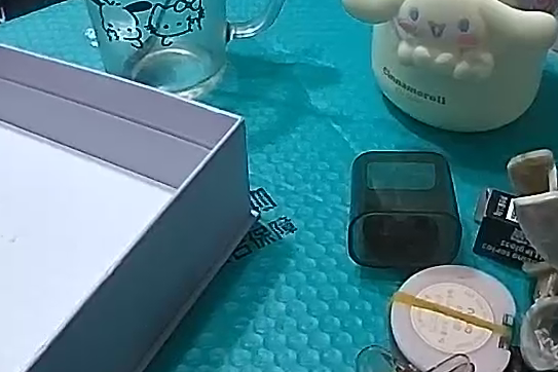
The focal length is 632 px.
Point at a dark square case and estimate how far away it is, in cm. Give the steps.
Position in the image: (398, 204)
Edge pixels: (349, 211), (457, 211)
Size in the image = 457 - 349 = 108 px
True size ≈ 4.3 cm
Distance = focal length × true size / size in the image = 632 × 4.3 / 108 = 25.2 cm
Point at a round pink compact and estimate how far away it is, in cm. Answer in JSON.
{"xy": [450, 323], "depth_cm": 22.9}
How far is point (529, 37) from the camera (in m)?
0.24
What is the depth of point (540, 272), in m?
0.23
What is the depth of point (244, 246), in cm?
28.0
